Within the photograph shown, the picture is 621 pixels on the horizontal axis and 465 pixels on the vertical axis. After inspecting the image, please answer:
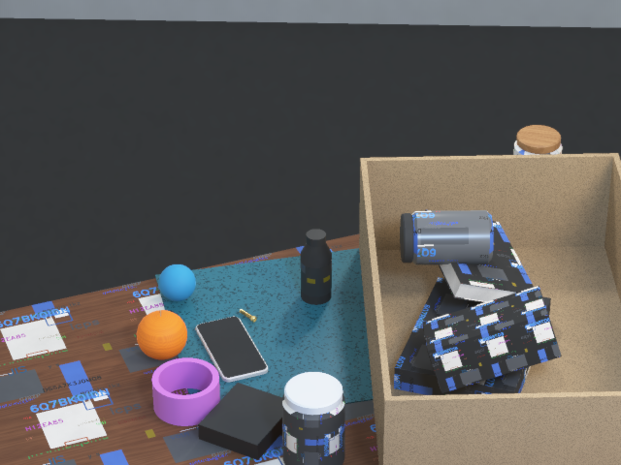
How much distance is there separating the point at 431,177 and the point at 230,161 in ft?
6.62

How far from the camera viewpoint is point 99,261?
4.53 metres

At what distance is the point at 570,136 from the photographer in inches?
197.29

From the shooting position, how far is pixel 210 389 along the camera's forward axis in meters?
2.63

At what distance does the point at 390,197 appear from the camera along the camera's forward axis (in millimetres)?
2949

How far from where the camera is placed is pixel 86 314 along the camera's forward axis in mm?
2867

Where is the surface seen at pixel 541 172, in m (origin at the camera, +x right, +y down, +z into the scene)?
(0.359, -0.093, 2.933)

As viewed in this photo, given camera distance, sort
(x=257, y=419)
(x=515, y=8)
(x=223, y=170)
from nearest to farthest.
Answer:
(x=257, y=419) → (x=223, y=170) → (x=515, y=8)

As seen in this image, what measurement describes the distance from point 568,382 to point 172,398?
0.57 metres

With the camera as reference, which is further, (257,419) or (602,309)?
(602,309)

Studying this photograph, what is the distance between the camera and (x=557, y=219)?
2982 millimetres

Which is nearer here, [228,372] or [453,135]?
[228,372]

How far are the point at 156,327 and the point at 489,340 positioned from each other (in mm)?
491

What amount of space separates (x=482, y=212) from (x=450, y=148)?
2.22 metres

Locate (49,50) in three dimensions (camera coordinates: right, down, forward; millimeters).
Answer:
(-750, -522, 5420)

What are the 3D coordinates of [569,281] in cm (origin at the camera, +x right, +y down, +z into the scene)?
(40.1, 7.6, 293.0)

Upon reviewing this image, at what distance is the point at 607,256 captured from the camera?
9.785ft

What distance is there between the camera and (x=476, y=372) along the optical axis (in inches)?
102.09

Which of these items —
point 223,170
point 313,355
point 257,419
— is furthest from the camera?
point 223,170

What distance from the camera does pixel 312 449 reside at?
2.52 meters

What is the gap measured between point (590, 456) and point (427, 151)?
251.8cm

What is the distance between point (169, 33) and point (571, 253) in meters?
2.71

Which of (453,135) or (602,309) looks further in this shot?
(453,135)
